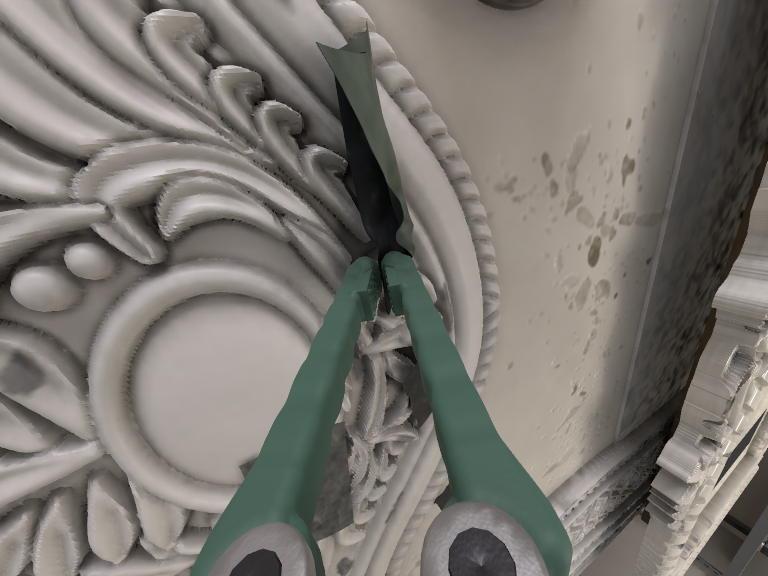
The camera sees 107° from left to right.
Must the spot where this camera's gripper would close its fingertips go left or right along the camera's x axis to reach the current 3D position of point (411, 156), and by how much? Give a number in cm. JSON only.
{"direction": "right", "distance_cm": 1.9}

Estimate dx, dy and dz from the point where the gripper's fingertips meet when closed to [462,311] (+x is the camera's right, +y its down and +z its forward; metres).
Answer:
(0.069, 0.028, 0.074)

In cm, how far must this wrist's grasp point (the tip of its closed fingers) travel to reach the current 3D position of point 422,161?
8.0

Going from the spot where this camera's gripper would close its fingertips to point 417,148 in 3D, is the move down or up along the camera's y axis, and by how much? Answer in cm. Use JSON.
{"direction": "up", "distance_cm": 8.1}

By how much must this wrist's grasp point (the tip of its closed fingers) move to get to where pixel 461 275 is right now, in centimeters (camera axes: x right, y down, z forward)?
(6.4, -0.2, 5.8)

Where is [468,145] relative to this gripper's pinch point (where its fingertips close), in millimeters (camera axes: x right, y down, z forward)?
(66, -102, 47)

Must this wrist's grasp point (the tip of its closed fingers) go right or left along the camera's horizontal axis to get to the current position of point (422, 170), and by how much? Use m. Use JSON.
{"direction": "right", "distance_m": 0.027}

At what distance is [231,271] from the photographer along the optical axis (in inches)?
5.93

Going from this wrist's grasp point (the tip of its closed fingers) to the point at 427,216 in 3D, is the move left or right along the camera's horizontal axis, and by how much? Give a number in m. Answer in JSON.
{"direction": "right", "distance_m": 0.032}

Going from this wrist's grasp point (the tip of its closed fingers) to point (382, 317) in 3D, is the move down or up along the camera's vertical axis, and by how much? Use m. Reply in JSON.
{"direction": "down", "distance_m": 0.029}

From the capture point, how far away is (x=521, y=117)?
236 millimetres

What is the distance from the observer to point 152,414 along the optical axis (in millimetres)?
156

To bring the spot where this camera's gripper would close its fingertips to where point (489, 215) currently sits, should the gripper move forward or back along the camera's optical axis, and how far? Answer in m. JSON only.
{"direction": "forward", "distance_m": 0.078}

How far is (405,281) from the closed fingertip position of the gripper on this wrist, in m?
0.038

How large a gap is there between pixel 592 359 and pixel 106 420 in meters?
0.542

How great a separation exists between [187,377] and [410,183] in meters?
0.175

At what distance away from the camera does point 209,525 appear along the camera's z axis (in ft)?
0.652

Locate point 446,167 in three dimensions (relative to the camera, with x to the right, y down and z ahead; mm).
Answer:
(45, -86, 203)

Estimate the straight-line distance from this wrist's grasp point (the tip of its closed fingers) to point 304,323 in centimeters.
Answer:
5.7

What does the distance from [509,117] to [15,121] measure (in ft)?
0.909
